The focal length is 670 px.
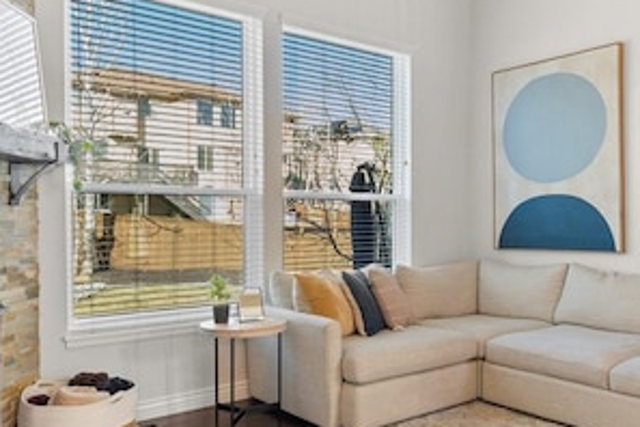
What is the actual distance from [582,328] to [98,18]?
11.4ft

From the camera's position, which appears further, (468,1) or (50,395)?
(468,1)

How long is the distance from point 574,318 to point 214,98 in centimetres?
277

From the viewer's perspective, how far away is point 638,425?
319 centimetres

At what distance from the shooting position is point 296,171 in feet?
15.7

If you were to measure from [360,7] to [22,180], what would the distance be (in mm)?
2635

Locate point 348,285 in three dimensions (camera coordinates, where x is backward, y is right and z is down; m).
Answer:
(-4.18, 0.19, 0.45)

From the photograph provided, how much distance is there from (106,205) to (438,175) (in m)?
2.53

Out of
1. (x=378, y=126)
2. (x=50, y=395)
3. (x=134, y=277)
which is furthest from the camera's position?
(x=378, y=126)

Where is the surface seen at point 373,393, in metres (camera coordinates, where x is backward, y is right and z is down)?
(-3.69, 0.31, 0.99)

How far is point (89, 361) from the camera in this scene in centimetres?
403

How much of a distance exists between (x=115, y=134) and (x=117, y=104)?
0.58ft

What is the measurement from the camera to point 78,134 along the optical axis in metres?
4.04

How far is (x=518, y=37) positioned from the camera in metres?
5.17

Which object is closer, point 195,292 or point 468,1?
point 195,292

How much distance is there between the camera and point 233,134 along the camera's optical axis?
451cm

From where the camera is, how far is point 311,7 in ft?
15.7

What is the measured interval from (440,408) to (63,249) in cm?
231

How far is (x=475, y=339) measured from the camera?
4129 millimetres

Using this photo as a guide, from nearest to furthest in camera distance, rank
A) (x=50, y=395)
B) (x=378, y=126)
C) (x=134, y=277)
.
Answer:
(x=50, y=395) < (x=134, y=277) < (x=378, y=126)

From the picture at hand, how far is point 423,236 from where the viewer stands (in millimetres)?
5317

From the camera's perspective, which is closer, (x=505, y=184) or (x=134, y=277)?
(x=134, y=277)

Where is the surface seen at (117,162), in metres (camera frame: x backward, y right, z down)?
(-4.14, -1.13, -0.30)
